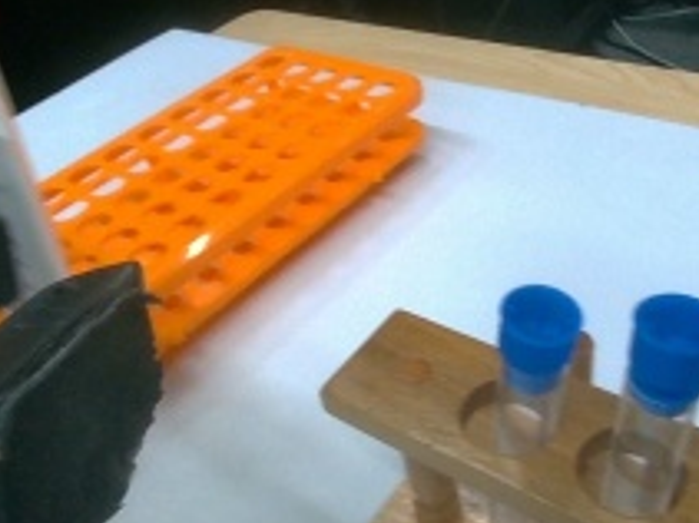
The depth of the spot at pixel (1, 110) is 0.142 meters.
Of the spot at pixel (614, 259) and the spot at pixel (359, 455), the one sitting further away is the spot at pixel (614, 259).
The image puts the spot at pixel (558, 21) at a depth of 1.669 meters.
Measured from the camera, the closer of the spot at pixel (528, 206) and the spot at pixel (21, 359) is the spot at pixel (21, 359).
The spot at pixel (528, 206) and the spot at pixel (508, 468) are 0.226 meters apart.
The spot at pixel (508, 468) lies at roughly 0.157 meters from the camera.
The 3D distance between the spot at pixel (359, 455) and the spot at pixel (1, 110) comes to 0.178 meters.
